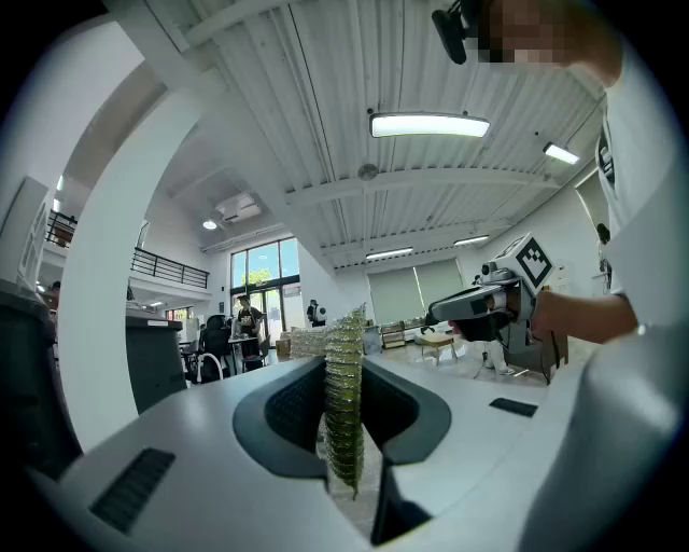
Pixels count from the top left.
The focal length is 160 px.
Prompt: What's the z-distance of the surface at 220,187 from the camera in feet?
Response: 14.3 ft

Prompt: Measure how far the surface at 252,236 and the surface at 220,187 are from each other. Report lengths in feet.
Response: 7.4 ft

Prompt: What's the camera's distance to the surface at 265,288 in feet?
Response: 19.8 ft

